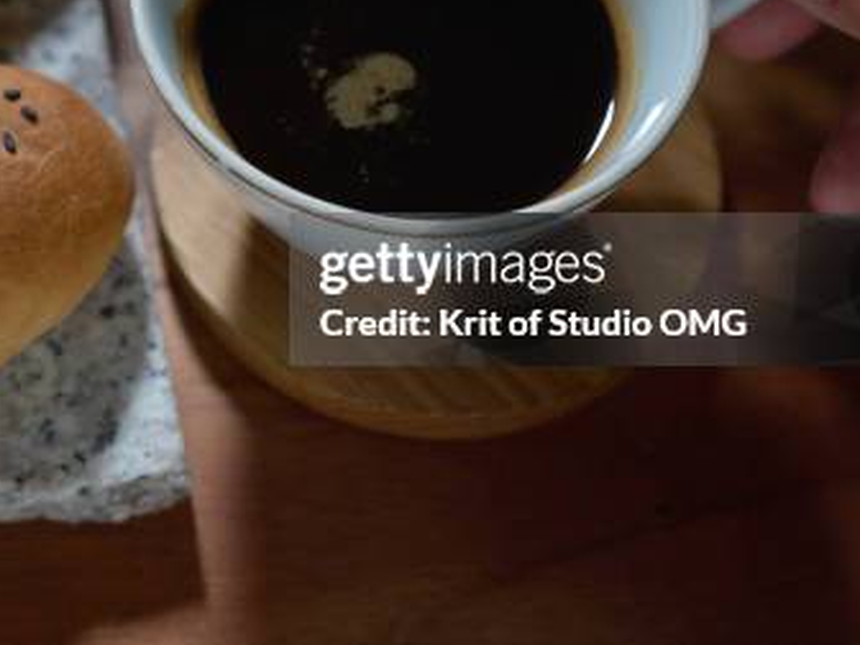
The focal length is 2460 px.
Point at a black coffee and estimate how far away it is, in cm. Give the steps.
Location: (405, 47)
Edge pixels: (190, 11), (615, 88)
Span in pixels = sqrt((615 - 190)^2 + (88 - 11)^2) = 432 px
True span: about 7.1 cm
Depth = focal length * true span / span in pixels = 2460 * 7.1 / 432 = 40.4 cm
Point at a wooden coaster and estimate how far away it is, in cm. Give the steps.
Location: (385, 395)
Edge pixels: (175, 282), (717, 206)
Span in pixels = sqrt((717 - 175)^2 + (282 - 206)^2) = 547 px
True span: about 9.3 cm
Depth = focal length * true span / span in pixels = 2460 * 9.3 / 547 = 41.8 cm
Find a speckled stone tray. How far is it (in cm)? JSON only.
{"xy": [57, 385], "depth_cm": 41.8}
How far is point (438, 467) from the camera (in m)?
0.414
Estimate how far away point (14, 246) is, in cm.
40.0
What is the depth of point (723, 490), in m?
0.411
